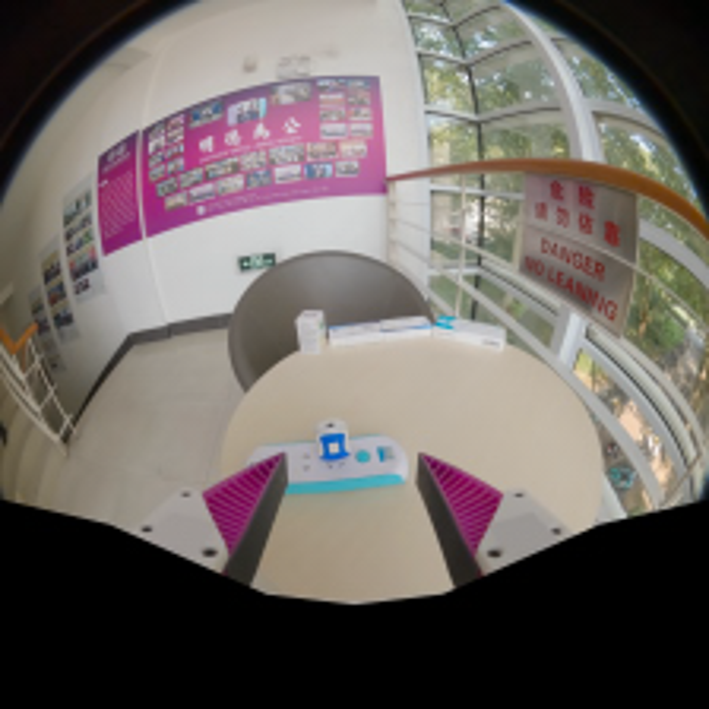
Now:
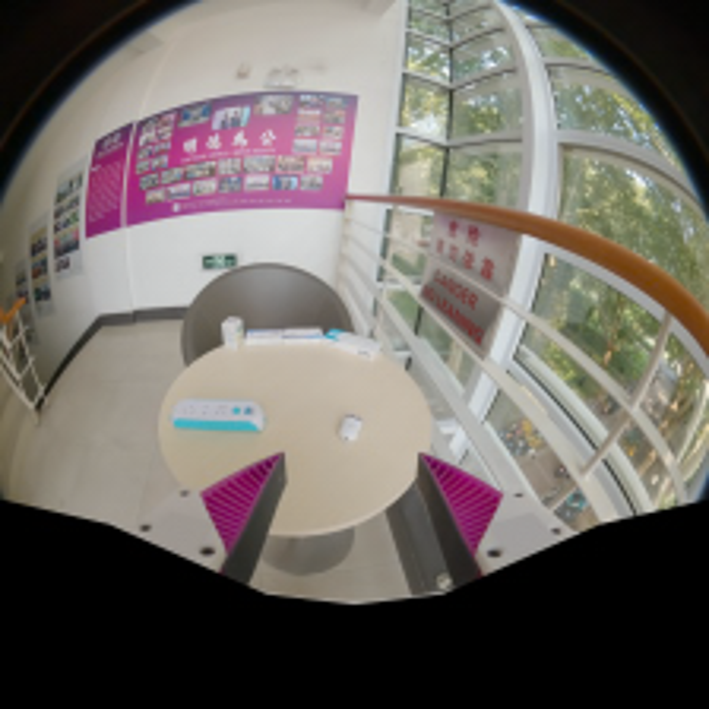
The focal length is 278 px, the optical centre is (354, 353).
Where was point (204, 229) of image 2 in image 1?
[236, 229]
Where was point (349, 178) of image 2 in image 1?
[387, 160]
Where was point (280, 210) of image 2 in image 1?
[317, 200]
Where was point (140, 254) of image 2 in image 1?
[168, 265]
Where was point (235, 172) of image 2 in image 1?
[262, 165]
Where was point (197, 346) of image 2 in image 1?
[250, 354]
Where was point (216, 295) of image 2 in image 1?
[266, 294]
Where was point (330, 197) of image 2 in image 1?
[370, 181]
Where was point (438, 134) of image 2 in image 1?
[465, 110]
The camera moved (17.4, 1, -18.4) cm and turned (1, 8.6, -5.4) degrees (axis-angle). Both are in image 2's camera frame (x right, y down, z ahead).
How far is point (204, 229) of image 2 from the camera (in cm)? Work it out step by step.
In image 1: (236, 229)
Lens distortion: too large to triangulate
Estimated depth: about 203.9 cm
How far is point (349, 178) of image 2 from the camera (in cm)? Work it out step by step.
In image 1: (387, 160)
Lens distortion: too large to triangulate
Estimated depth: about 209.7 cm
